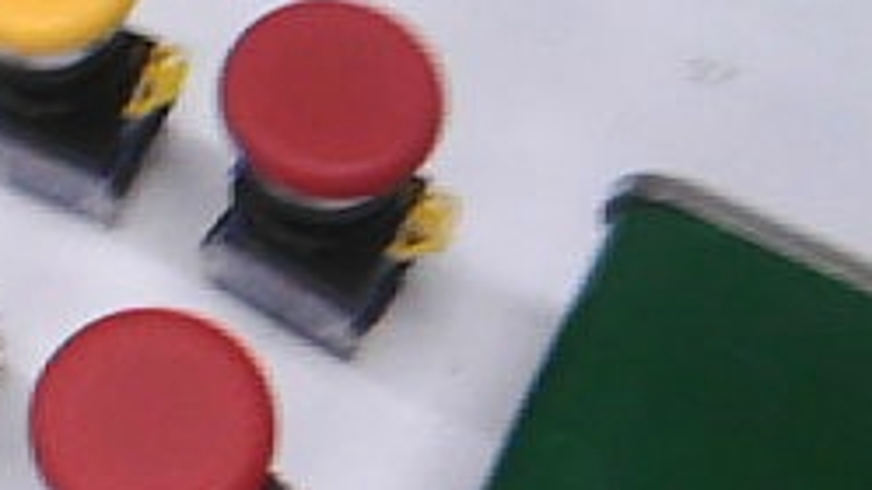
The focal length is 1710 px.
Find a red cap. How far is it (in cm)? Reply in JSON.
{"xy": [330, 89], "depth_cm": 28.8}
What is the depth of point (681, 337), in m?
0.28
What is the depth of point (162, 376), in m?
0.27
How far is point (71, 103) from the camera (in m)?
0.32
